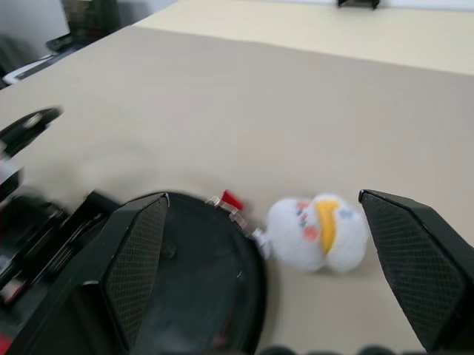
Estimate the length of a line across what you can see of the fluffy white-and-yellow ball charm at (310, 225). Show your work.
True span ≈ 4.7 cm
Edge pixels: (309, 271), (312, 199)
Span in pixels = √((312 - 309)² + (271 - 199)²) = 72 px
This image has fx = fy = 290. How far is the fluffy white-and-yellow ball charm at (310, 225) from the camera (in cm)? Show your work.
Depth = focal length · true span / span in pixels = 290 · 4.7 / 72 = 18.9 cm
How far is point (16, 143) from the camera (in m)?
0.181
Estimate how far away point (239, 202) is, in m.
0.257
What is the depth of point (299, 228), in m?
0.184
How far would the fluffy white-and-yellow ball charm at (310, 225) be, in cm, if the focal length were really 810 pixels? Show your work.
Depth = focal length · true span / span in pixels = 810 · 4.7 / 72 = 52.9 cm
